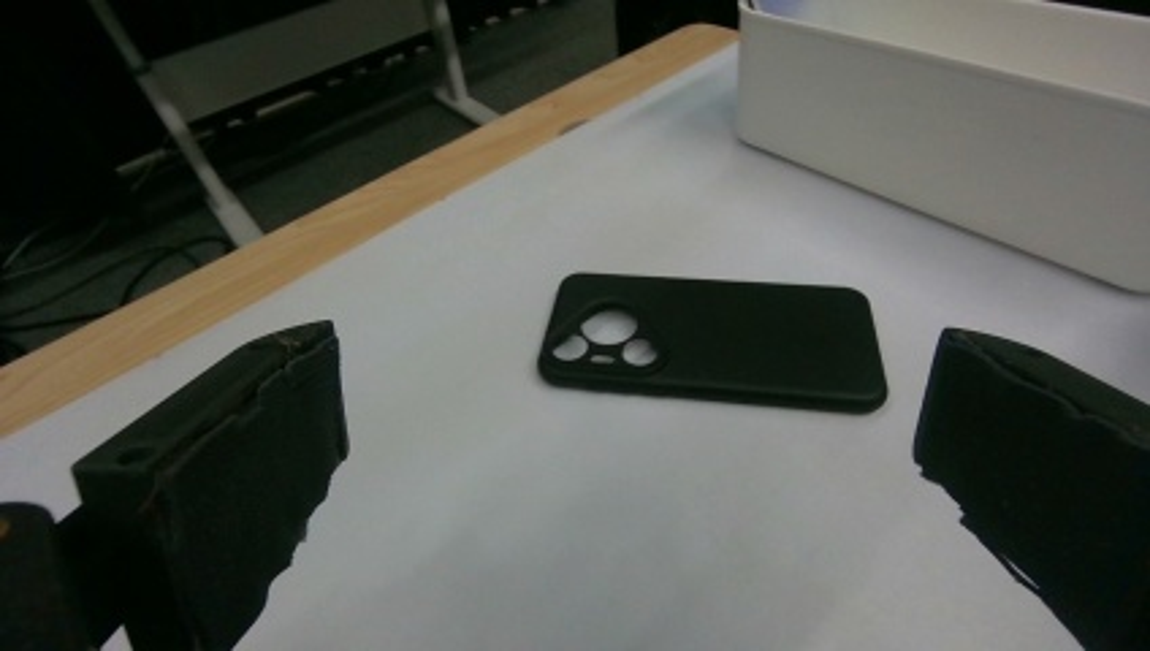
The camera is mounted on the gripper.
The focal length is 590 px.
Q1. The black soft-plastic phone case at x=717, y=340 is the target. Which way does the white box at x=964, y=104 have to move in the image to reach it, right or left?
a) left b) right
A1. a

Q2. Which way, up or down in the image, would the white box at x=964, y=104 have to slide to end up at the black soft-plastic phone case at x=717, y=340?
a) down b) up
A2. a

